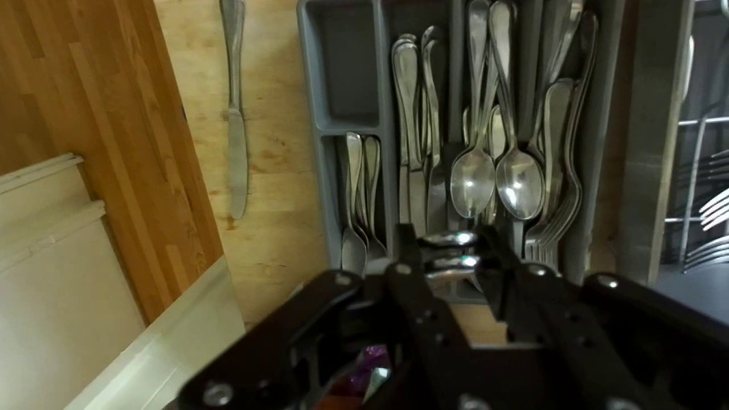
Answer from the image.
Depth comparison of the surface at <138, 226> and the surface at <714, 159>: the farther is the surface at <138, 226>.
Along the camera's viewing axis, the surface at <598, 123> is 34.7 cm out.
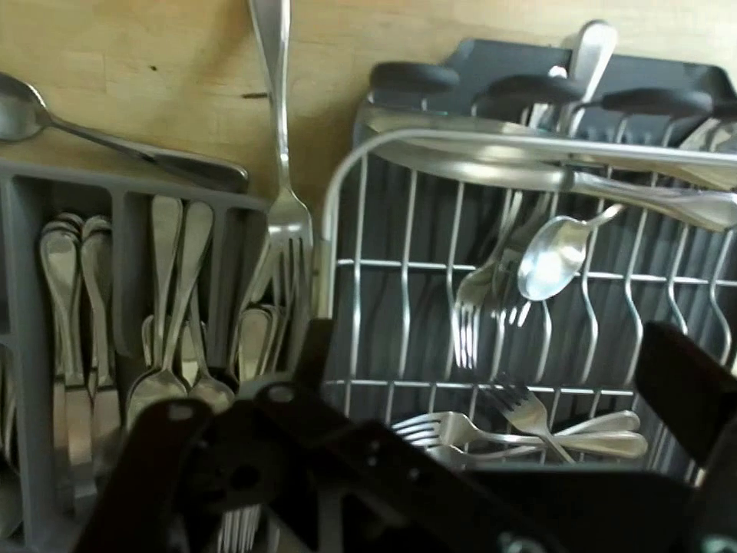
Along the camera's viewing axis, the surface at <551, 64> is 35.3 cm out.
